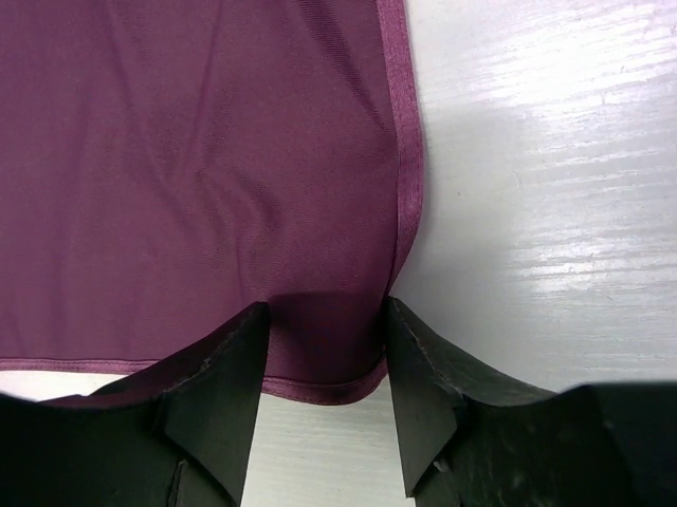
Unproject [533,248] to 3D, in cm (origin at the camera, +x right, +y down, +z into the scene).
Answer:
(6.0, -0.2, 13.0)

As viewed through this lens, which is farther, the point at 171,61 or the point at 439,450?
the point at 171,61

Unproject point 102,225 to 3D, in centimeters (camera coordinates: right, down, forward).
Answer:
(-10.4, -1.4, 18.1)

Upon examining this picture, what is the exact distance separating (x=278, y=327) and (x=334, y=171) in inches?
2.47

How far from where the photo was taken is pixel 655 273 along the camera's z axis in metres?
0.121

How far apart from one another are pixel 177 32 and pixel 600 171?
0.145 metres

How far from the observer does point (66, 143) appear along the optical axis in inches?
6.98

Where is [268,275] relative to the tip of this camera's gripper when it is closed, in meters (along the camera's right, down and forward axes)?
(-0.022, -0.012, 0.006)

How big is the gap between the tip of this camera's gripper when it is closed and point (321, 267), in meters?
0.016

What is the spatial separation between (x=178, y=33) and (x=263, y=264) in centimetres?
8.7

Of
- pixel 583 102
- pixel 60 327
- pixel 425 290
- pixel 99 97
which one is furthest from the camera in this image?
pixel 60 327

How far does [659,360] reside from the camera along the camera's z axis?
127 mm

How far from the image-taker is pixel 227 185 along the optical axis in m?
0.154

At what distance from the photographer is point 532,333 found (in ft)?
0.450

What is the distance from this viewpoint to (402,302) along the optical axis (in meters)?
0.145

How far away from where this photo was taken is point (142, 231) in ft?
0.572

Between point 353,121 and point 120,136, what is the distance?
0.098 m

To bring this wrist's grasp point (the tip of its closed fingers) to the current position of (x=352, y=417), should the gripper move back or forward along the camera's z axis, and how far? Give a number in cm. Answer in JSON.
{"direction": "forward", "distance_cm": 2.0}

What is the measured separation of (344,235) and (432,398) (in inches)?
3.02

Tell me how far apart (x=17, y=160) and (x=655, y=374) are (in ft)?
0.871

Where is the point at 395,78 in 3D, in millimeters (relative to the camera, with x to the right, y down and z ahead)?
(17, -54, 126)

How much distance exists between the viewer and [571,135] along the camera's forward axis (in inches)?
4.66

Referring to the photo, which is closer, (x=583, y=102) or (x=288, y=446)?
(x=583, y=102)

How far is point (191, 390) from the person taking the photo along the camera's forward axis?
0.074 m

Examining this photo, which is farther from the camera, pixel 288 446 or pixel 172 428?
pixel 288 446

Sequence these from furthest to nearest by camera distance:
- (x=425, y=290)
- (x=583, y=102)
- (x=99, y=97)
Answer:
(x=99, y=97) > (x=425, y=290) > (x=583, y=102)

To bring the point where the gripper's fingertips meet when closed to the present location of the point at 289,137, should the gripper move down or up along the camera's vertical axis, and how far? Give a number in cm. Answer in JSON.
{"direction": "up", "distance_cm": 6.0}
